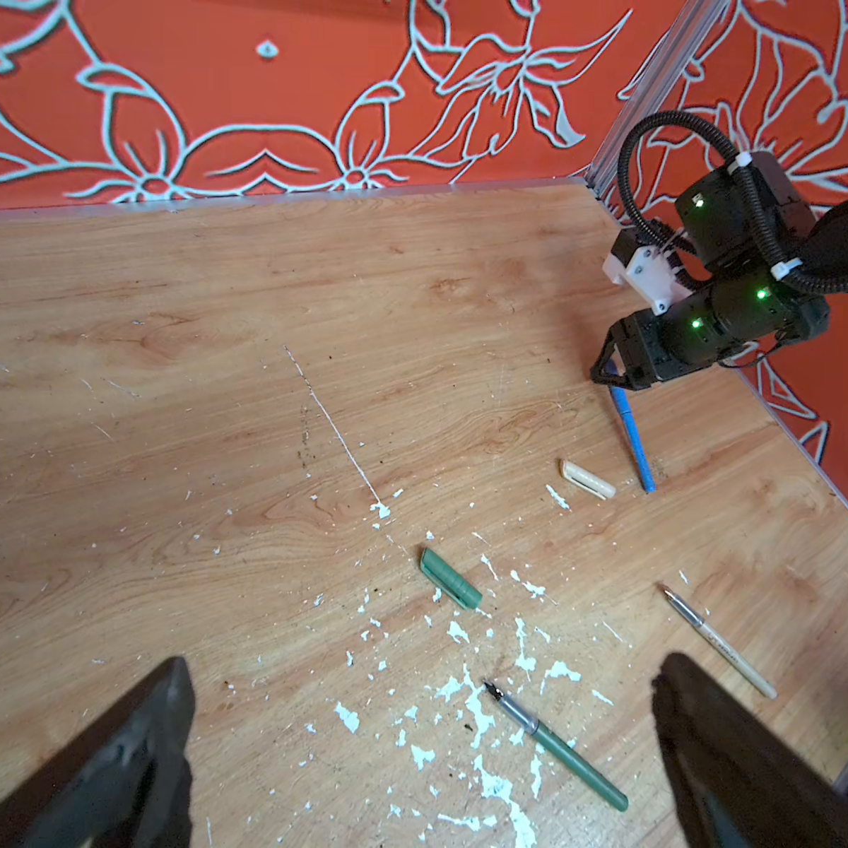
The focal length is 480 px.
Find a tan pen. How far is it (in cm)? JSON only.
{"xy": [719, 642], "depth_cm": 42.6}
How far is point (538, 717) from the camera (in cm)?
35.7
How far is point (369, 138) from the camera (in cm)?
58.5
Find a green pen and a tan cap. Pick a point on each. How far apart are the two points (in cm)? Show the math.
Green pen: at (557, 745), depth ~ 34.2 cm
Tan cap: at (588, 478), depth ~ 47.2 cm
Offset across the image ~ 17.5 cm
Depth offset = 47.2 - 34.2 = 13.0 cm
Total distance = sqrt(offset across the image**2 + depth offset**2) = sqrt(17.5**2 + 13.0**2) = 21.8 cm
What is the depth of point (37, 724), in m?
0.275
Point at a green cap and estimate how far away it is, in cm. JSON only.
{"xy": [451, 579], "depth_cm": 37.9}
